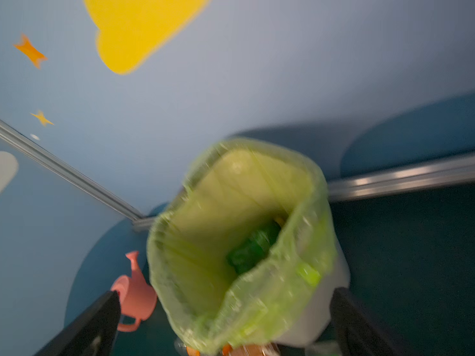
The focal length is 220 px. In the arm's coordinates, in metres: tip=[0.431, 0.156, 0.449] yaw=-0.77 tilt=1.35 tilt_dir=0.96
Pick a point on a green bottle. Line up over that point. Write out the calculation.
Green bottle: pixel (251, 252)
Going straight down, the gripper lands: below the picture
Gap right in the picture ~ -0.129 m
Gap up in the picture ~ 0.212 m
Picture right, in the arm's axes = (cos(yaw), sin(yaw)) = (cos(-0.77), sin(-0.77)) = (0.718, -0.696)
Picture up, in the arm's axes = (-sin(yaw), cos(yaw)) = (0.696, 0.718)
Move = gap right * picture right + gap up * picture up = -0.129 * (0.718, -0.696) + 0.212 * (0.696, 0.718) = (0.055, 0.242) m
Goal = tip + move = (0.431, 0.156) + (0.055, 0.242) = (0.486, 0.398) m
Distance to move = sqrt(0.055**2 + 0.242**2) = 0.248 m
Lined up already (within 0.02 m)? 0.248 >= 0.02, so no
